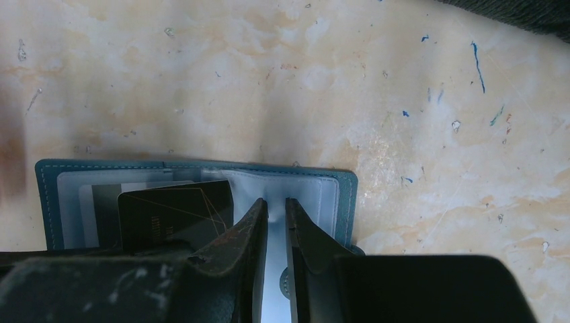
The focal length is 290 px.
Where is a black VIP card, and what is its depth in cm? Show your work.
Position in the image: (183, 212)
Edges: (119, 223), (232, 213)
Span in the image = √((232 - 119)² + (223 - 213)²) = 113 px
Actual span ≈ 5.3 cm
Depth = focal length · actual span / span in the image = 290 · 5.3 / 113 = 13.6 cm
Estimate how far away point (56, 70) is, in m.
0.149
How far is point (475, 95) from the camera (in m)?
0.139
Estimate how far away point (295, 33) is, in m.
0.138
